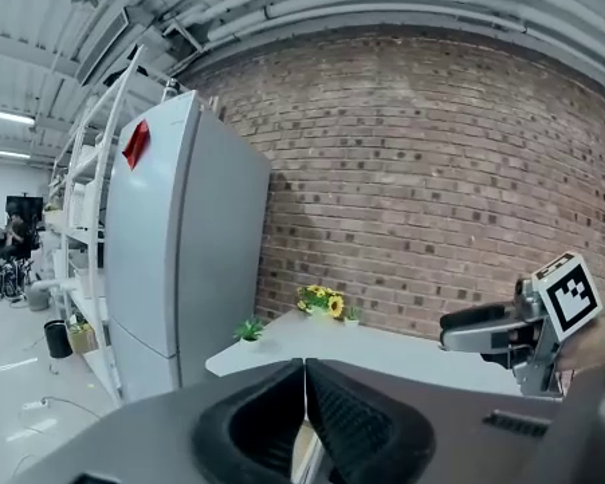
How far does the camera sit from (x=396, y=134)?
0.868m

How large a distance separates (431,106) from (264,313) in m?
1.378

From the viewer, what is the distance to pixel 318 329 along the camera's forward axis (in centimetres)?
79.7

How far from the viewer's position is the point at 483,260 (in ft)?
2.345

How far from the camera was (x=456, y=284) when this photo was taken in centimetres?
75.2

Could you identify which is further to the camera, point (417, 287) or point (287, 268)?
point (287, 268)

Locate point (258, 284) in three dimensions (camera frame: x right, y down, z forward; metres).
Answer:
(-0.246, 0.237, 1.088)

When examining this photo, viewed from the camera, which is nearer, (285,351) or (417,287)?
(285,351)

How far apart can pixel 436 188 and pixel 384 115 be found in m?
0.433

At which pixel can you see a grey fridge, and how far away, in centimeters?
(185, 256), 57.8 centimeters

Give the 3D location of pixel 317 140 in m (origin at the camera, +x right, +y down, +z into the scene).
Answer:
(0.076, -0.529, 1.002)

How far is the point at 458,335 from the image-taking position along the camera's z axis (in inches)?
7.20

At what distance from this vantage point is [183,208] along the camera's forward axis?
0.553 meters

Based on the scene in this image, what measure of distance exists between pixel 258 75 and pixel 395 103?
912 mm

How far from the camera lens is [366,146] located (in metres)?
0.914

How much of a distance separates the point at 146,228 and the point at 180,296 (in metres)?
0.238

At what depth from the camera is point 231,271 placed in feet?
2.643

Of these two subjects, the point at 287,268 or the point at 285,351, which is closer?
the point at 285,351
